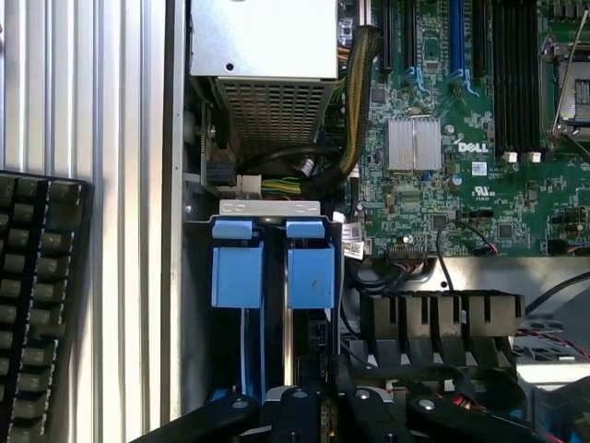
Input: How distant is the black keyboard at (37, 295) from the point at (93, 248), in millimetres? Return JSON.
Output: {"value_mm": 55}
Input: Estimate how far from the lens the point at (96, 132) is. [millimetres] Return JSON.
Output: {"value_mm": 310}
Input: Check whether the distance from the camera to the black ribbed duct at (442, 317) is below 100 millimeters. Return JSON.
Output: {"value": false}
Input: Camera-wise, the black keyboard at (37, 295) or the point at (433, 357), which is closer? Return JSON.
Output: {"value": "point at (433, 357)"}
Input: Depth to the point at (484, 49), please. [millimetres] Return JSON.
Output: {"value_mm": 298}
